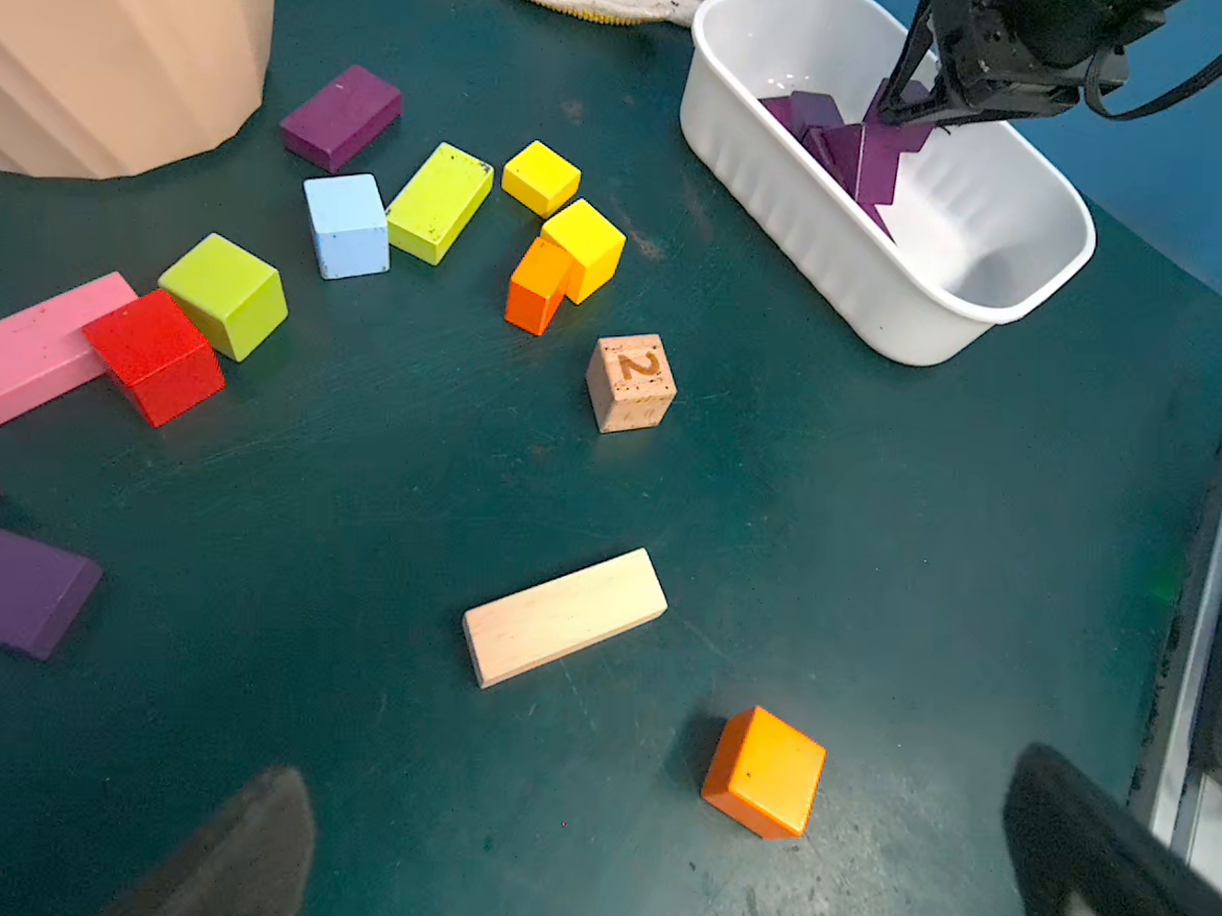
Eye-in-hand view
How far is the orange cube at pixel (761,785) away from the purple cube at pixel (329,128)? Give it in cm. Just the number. 32.2
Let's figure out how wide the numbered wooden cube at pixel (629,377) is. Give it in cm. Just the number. 3.8
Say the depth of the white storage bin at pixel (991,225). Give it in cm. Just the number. 45.8
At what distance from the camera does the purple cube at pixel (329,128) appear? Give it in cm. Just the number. 33.6
